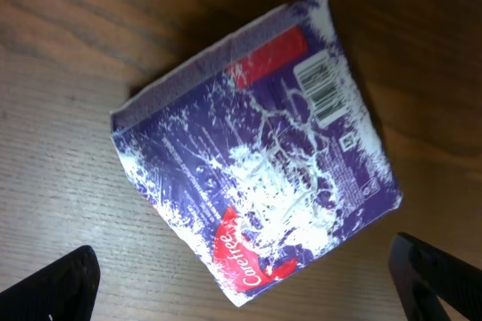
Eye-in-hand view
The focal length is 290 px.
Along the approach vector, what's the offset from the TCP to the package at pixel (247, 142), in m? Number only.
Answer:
0.053
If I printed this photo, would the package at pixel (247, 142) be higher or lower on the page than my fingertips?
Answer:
higher
